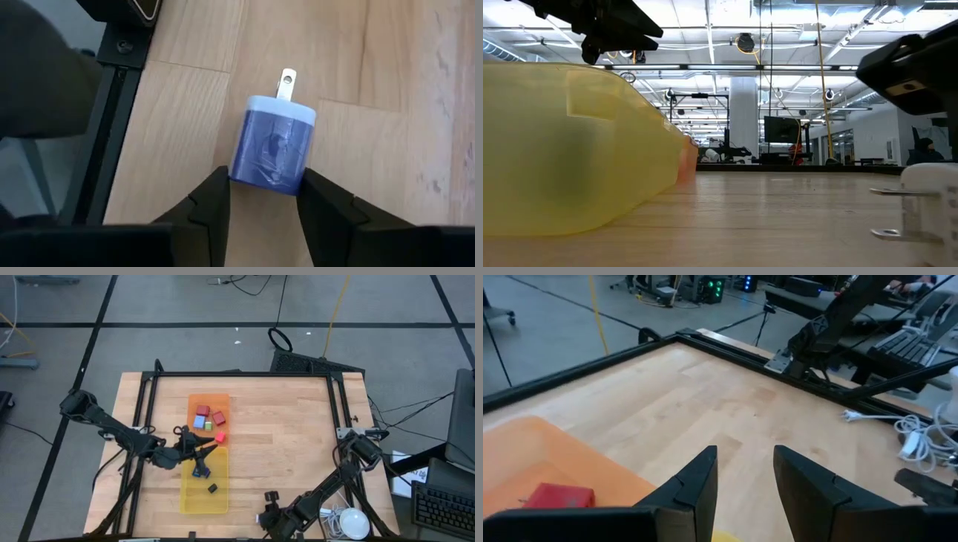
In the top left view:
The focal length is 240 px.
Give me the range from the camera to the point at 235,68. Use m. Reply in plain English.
The point at 235,68 lies at roughly 0.117 m from the camera.
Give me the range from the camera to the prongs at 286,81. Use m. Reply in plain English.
The prongs at 286,81 lies at roughly 0.113 m from the camera.
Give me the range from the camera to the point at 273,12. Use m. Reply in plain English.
The point at 273,12 lies at roughly 0.122 m from the camera.
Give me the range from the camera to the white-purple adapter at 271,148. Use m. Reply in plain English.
The white-purple adapter at 271,148 lies at roughly 0.080 m from the camera.
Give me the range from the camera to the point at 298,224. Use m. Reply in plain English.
The point at 298,224 lies at roughly 0.106 m from the camera.
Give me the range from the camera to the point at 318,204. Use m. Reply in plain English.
The point at 318,204 lies at roughly 0.079 m from the camera.
